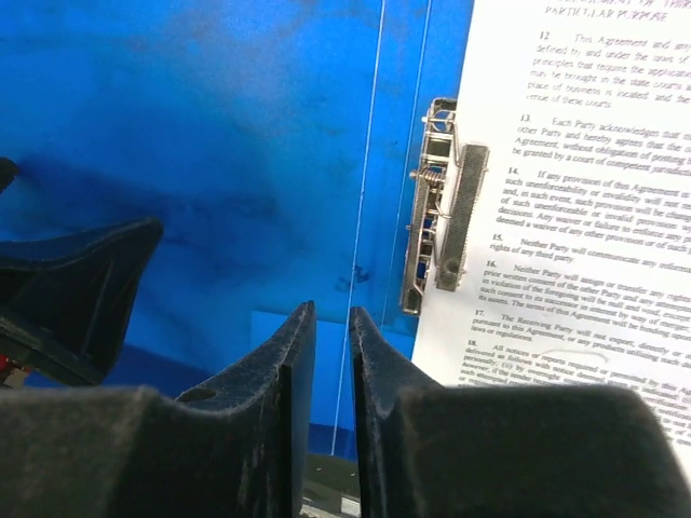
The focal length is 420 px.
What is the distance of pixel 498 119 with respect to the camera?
178 mm

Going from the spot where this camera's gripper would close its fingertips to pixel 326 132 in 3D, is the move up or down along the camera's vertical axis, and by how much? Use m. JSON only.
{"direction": "up", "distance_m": 0.079}

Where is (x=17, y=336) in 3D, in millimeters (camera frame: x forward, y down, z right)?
(131, 23, -104)

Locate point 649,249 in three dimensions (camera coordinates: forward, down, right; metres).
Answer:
(0.185, -0.005, 0.133)

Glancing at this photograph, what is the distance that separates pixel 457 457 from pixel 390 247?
0.586 feet

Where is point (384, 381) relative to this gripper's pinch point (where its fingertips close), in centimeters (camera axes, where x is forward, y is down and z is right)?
(-6.7, 0.4, 1.3)

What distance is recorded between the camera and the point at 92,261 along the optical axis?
16.3cm

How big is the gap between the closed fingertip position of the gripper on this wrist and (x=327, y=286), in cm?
7.2

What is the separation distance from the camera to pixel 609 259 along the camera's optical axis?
0.190 m

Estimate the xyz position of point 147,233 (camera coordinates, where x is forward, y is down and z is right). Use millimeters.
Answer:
(200, -14, -96)

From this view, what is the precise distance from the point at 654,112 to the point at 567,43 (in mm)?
45

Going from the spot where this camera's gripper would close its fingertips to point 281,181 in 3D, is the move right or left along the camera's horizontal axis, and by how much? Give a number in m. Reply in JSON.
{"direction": "left", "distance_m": 0.027}

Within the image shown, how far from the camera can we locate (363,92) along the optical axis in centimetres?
18.4

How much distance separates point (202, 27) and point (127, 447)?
0.201 meters

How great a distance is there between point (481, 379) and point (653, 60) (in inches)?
6.31

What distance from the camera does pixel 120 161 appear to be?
0.714ft

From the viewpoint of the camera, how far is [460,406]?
3.2cm

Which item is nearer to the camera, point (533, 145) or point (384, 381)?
point (384, 381)

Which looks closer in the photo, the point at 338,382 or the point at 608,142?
the point at 608,142

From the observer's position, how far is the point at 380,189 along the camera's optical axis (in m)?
0.198

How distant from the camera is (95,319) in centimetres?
17.1

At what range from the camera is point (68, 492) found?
2.8 centimetres

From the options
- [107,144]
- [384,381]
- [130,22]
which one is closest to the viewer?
[384,381]

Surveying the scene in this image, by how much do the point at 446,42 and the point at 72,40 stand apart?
0.175 meters

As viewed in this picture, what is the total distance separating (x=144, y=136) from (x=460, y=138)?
0.504ft

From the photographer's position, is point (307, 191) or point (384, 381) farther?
point (307, 191)

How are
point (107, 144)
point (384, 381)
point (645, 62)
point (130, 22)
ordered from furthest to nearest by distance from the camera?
point (107, 144), point (130, 22), point (645, 62), point (384, 381)
